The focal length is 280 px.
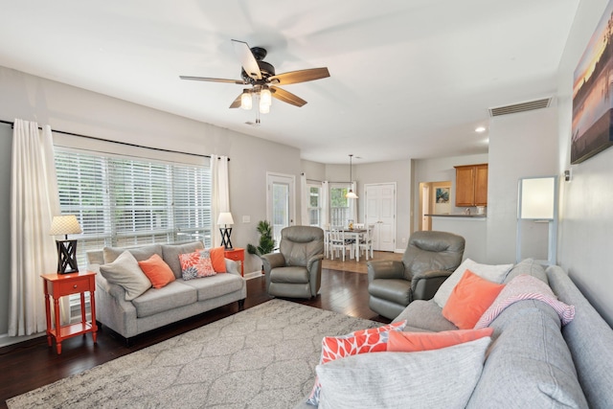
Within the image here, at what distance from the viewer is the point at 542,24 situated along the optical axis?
2.14 metres

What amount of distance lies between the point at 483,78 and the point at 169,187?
428cm

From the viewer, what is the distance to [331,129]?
5055mm

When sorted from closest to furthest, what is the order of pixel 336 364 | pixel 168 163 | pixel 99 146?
pixel 336 364, pixel 99 146, pixel 168 163

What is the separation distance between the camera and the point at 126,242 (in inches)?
149

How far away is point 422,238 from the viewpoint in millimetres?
3652

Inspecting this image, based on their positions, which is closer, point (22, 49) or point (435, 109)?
point (22, 49)

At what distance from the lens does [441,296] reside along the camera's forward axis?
97.9 inches

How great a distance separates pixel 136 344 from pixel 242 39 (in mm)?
3015

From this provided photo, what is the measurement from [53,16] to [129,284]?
2313 mm

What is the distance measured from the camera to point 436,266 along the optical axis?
3.38m

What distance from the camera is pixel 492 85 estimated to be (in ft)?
10.5

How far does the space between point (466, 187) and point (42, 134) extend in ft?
25.6

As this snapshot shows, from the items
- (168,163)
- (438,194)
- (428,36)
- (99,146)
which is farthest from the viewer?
(438,194)

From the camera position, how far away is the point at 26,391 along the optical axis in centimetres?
212

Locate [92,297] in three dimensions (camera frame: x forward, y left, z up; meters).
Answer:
(2.88, 2.18, -0.94)

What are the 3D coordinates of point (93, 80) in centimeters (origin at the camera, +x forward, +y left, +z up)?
(310, 233, 135)

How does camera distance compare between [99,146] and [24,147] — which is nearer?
[24,147]

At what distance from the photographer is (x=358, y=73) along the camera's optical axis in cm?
289

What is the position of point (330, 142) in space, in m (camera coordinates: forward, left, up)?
(6.03, -0.52, 1.33)

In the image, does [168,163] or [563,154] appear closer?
[563,154]

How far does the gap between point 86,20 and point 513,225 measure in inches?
205

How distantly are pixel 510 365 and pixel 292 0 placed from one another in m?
2.22
